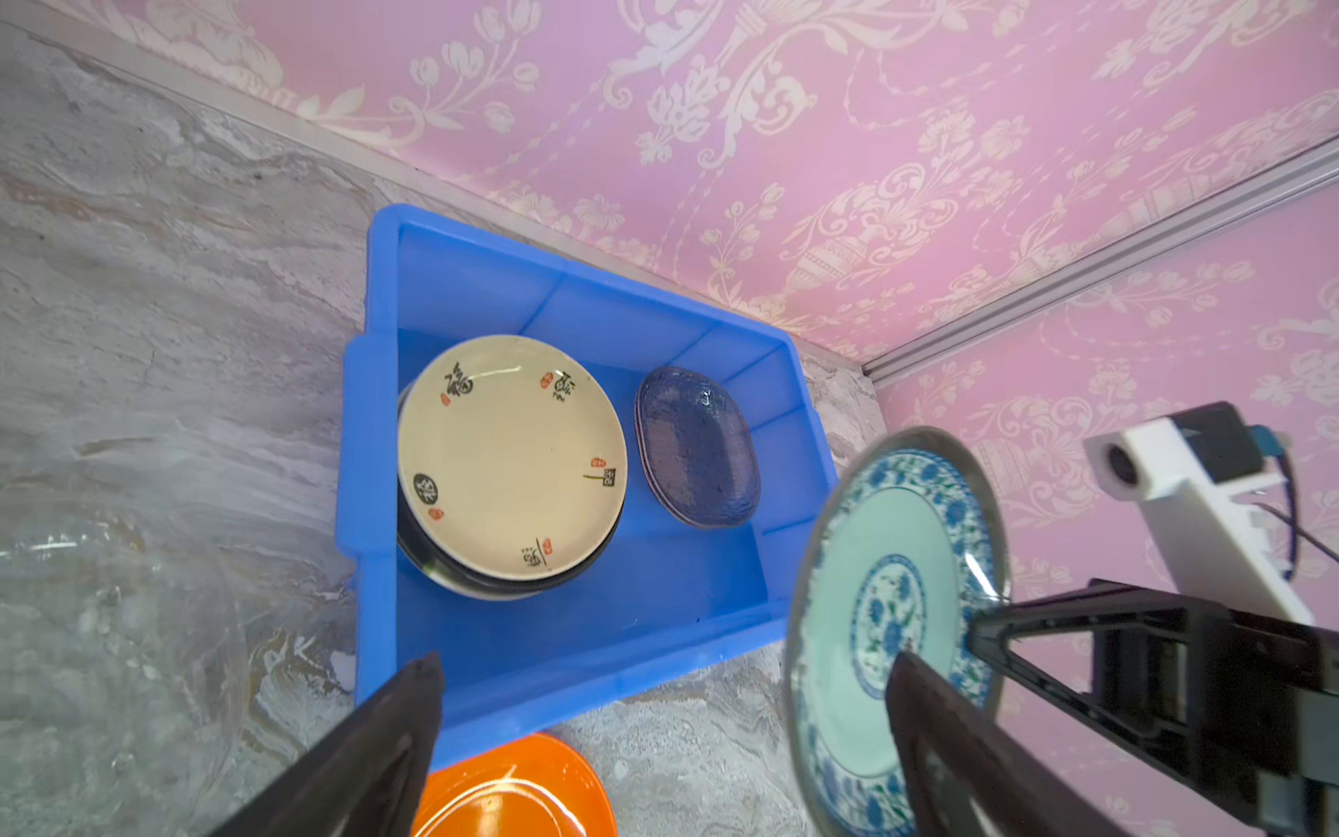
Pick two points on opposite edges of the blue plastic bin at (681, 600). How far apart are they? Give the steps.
Actual span ≈ 26.5 cm
Opposite edges: (468, 757), (628, 280)
Span in pixels = sqrt((628 - 468)^2 + (757 - 280)^2) = 503 px
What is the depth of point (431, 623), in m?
0.266
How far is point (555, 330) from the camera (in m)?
0.356
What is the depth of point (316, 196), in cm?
31.8
